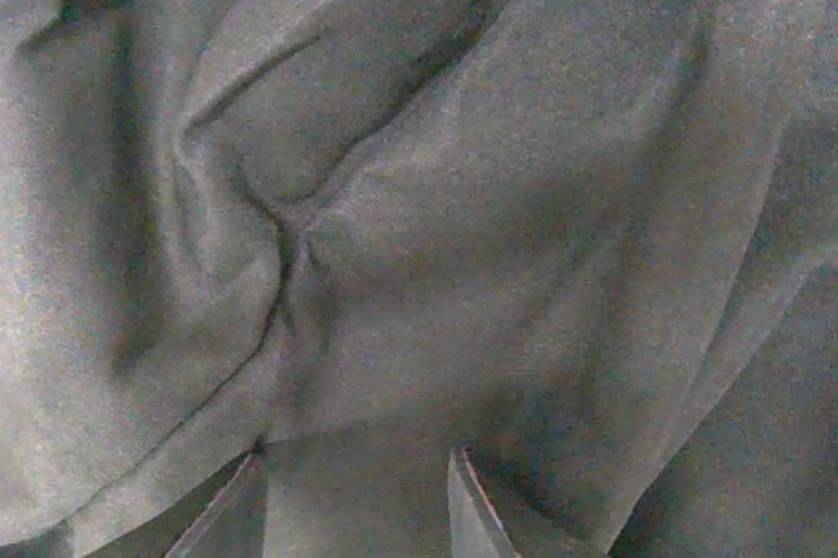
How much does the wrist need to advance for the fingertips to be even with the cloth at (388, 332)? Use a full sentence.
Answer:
Along the gripper's pointing direction, the cloth at (388, 332) lies ahead of the fingertips by 0.8 cm.
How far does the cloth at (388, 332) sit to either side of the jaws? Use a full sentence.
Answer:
Measured sideways from the fingers, the position of the cloth at (388, 332) is 0.6 cm to the right.
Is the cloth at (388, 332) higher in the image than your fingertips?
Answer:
Yes.
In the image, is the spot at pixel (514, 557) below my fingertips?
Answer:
Yes.
